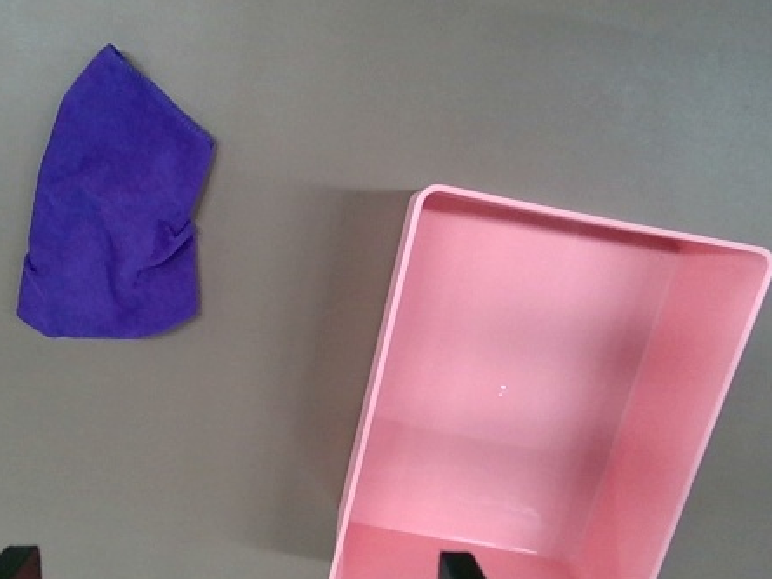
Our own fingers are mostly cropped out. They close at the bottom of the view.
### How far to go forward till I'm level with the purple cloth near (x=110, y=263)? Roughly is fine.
40 centimetres

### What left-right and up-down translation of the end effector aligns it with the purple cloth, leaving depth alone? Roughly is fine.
left: 13 centimetres, up: 6 centimetres

